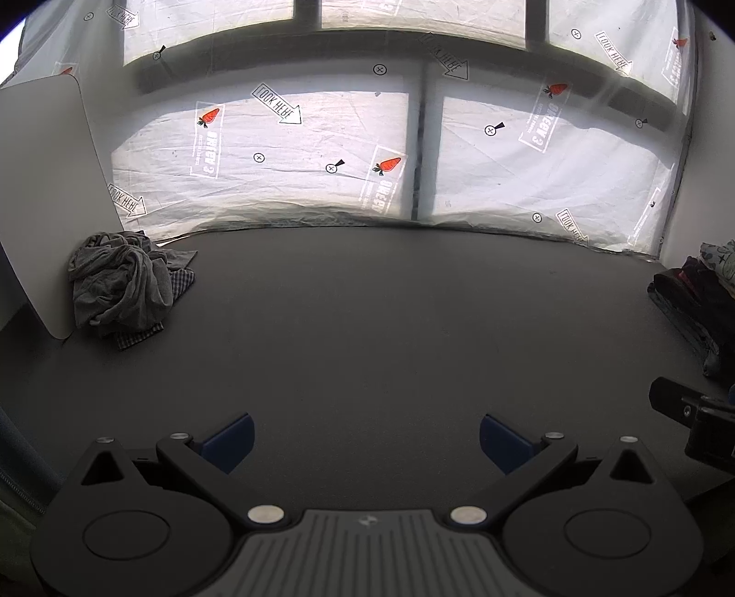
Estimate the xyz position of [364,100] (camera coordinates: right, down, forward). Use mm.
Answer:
(-6, -540, 664)

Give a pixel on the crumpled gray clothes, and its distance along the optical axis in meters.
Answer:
(122,285), 0.519 meters

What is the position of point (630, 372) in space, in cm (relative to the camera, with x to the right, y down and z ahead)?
(47.4, 7.0, 47.9)

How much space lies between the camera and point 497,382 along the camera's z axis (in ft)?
1.555

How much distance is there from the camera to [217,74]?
60.1cm

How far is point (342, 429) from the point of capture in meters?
0.414

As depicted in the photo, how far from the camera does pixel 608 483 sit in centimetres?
6.0

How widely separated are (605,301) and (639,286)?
0.677ft

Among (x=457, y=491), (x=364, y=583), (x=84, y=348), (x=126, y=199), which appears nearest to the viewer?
(x=364, y=583)

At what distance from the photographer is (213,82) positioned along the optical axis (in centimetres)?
61.6

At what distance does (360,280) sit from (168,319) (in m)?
0.384

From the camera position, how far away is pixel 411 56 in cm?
58.2

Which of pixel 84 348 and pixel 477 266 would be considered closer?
pixel 84 348

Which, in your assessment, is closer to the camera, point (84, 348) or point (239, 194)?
point (84, 348)

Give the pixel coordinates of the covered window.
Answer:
(285, 152)

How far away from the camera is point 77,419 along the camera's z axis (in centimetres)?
38.6

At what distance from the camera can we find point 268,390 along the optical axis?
0.457 meters

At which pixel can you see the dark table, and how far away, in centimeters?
(368, 322), 57.3 centimeters

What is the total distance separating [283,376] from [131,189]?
0.751m

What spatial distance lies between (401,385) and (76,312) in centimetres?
65.5
